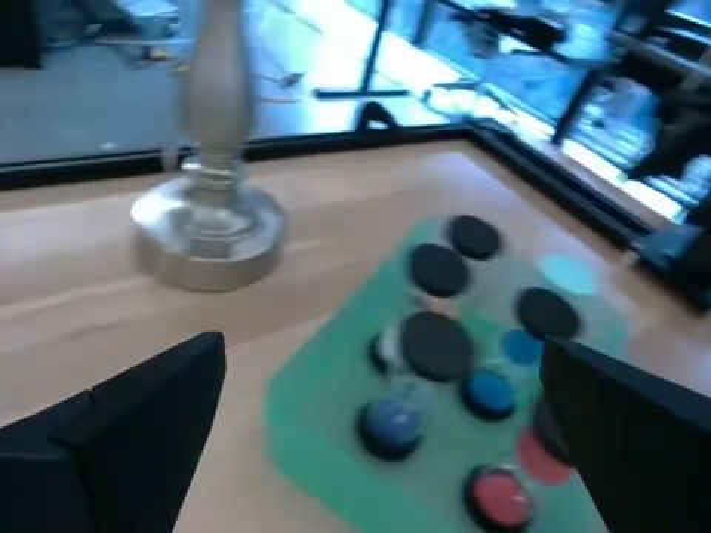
Q1. Relative to the gripper, how far over to the left or right is the tray at (320,407) in centimetres?
A1. 2.2cm to the left

Q2. Does pointing the jaws straight at the tray at (320,407) require an upward or a downward shift in the gripper camera image?
A2. Down

Q3. How far in the gripper's pointing direction does the tray at (320,407) lie beyond the fingertips in centimetres?
A3. Roughly 18.7cm

